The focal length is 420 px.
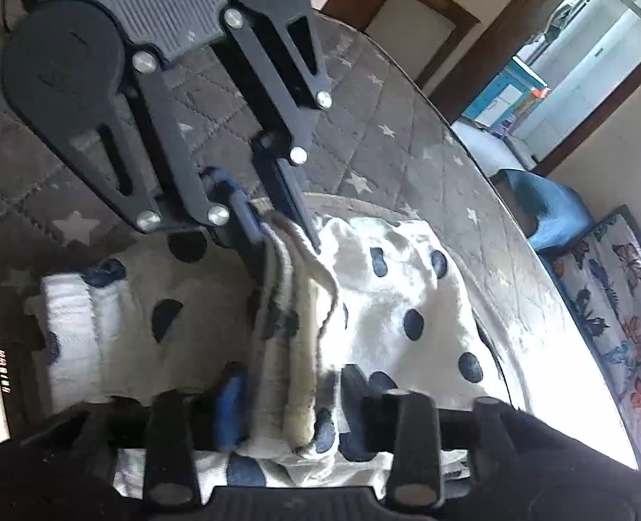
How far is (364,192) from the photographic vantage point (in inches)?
13.87

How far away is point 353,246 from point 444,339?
0.084 m

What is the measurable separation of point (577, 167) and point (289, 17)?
6.640 feet

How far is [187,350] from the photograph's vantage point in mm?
148

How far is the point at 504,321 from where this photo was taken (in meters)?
0.366

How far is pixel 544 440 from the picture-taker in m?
0.066

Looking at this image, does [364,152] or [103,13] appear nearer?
[103,13]

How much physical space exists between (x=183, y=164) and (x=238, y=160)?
0.155 meters

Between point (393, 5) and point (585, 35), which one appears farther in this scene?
point (585, 35)

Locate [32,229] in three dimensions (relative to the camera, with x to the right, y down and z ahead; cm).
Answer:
(-14.6, -1.7, 17.4)

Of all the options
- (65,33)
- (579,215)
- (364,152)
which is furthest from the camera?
(579,215)

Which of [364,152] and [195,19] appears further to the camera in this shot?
[364,152]

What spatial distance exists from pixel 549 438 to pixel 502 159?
3385 millimetres

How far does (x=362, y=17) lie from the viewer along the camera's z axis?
2515 mm

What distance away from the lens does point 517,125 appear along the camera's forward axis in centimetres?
350.0

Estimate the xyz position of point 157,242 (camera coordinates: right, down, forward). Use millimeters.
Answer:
(-72, -9, 174)

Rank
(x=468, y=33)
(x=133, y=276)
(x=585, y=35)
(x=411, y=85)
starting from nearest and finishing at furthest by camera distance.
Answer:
(x=133, y=276), (x=411, y=85), (x=468, y=33), (x=585, y=35)

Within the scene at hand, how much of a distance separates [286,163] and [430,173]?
0.311 meters

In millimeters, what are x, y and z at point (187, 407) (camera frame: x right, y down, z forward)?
(-29, 33, 85)

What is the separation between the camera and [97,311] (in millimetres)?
137

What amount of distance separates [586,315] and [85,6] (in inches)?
63.99

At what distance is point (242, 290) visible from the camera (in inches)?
6.89

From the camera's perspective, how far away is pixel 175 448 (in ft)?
0.217
